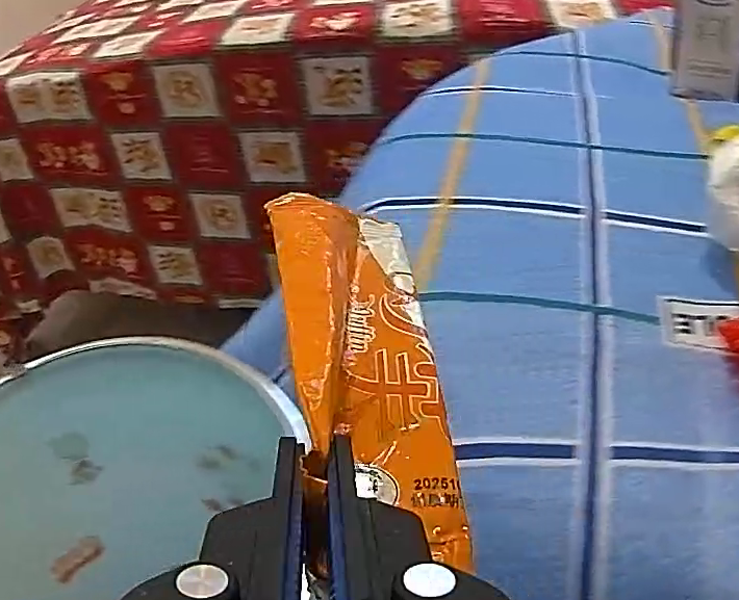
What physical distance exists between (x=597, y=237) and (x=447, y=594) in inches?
10.51

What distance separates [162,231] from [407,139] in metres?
0.629

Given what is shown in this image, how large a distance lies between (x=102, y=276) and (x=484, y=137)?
0.821 m

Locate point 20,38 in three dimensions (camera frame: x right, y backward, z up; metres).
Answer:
(-1.307, -2.035, 1.004)

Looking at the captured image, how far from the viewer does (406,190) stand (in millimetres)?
356

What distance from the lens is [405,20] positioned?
69.4 centimetres

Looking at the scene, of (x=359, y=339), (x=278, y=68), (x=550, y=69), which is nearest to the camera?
(x=359, y=339)

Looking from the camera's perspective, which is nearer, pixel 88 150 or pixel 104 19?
pixel 88 150

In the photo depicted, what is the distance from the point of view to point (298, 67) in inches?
28.80

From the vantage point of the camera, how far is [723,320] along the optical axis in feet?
0.847

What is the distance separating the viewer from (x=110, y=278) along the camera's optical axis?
1024 mm

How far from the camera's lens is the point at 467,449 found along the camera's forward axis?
0.222m

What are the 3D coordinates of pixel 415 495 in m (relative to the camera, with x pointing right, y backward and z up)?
(0.010, -0.129, -0.040)

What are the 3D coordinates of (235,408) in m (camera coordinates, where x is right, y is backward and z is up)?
(-0.061, -0.287, -0.050)

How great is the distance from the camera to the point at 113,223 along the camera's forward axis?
94.1cm

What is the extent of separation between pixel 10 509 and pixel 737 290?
398mm

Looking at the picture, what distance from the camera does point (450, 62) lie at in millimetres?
703

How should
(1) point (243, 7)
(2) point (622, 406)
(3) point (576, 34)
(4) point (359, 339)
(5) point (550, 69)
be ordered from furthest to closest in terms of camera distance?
(1) point (243, 7)
(3) point (576, 34)
(5) point (550, 69)
(2) point (622, 406)
(4) point (359, 339)

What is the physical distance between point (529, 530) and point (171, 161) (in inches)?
30.62

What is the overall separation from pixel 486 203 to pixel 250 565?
28.0 centimetres

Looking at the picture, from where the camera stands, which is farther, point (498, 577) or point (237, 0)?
point (237, 0)

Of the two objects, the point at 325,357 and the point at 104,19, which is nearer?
the point at 325,357

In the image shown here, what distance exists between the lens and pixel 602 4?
659 mm
